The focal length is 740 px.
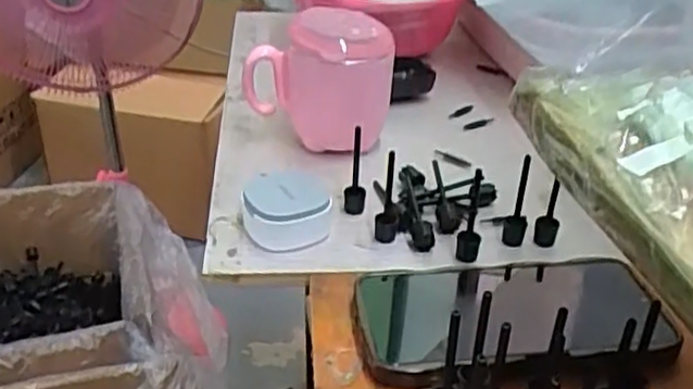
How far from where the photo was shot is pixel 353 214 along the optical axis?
0.51 metres

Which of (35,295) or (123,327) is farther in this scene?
(35,295)

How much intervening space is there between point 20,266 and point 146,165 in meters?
0.58

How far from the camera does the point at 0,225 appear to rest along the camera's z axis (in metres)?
1.02

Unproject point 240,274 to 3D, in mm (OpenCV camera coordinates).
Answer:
(-65, 49, 452)

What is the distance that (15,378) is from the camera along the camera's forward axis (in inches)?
28.70

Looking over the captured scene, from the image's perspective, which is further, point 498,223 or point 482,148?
point 482,148

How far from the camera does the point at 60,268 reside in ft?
3.45

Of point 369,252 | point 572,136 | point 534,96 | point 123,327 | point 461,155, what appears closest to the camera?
point 572,136

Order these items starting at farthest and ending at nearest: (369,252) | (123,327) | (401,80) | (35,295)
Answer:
(35,295), (123,327), (401,80), (369,252)

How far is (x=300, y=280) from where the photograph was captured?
453 mm

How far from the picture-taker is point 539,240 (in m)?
0.48

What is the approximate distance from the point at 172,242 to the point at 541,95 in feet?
2.76

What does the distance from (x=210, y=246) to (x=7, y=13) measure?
0.69 metres

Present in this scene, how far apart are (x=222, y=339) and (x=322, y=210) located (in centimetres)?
53.3

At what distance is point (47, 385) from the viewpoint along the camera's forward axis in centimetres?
71.4

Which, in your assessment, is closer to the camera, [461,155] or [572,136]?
[572,136]

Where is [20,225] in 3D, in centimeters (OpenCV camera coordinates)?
(-45.4, 4.3, 102.7)

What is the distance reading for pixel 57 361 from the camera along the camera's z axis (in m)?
0.75

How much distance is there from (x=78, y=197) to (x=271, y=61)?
0.57 meters

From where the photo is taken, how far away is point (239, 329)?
138.8 cm

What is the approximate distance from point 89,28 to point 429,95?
23.25 inches

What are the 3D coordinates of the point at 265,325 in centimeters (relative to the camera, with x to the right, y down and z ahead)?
(-15.1, 24.5, 138.2)
